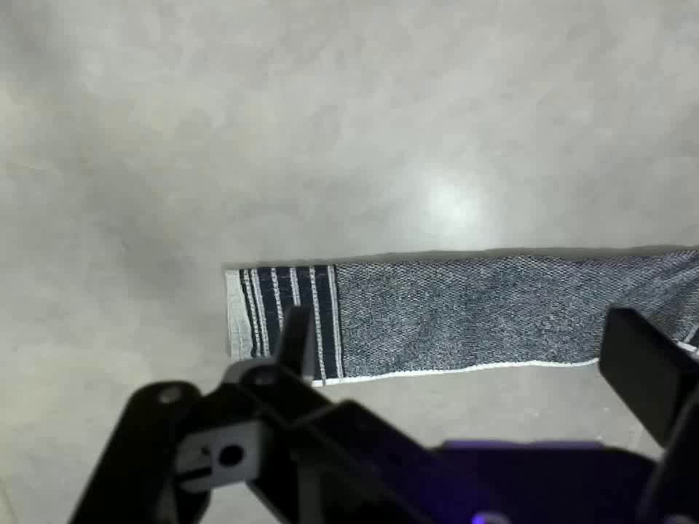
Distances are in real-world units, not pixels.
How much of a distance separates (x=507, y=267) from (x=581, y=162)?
0.125 metres

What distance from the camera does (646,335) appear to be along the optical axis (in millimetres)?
136

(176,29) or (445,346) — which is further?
(445,346)

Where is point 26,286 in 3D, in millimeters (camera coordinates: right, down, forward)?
(-324, 25, 545)

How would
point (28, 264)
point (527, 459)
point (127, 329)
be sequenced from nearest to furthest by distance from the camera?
point (527, 459) < point (28, 264) < point (127, 329)

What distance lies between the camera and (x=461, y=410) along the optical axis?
68.5 cm

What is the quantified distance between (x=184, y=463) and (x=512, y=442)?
27.62 inches

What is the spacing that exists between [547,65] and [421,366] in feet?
1.122

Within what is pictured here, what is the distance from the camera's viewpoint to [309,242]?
536 mm

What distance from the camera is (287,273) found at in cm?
54.2

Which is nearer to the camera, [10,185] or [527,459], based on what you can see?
[527,459]

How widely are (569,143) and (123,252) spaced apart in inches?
17.40

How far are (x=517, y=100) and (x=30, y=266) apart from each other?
49.0 cm

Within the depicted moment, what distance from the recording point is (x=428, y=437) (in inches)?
27.85

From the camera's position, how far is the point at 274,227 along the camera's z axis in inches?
20.65

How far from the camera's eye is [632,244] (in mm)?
568

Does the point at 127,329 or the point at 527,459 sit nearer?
the point at 527,459

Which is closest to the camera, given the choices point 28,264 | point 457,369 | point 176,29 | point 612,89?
point 176,29

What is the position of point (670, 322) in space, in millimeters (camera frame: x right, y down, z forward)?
(360, 68, 591)

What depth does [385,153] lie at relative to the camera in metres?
0.493

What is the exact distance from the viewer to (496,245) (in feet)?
1.806

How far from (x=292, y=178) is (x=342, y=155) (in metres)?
0.052

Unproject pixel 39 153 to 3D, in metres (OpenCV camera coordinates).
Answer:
(-0.272, -0.095, 0.478)
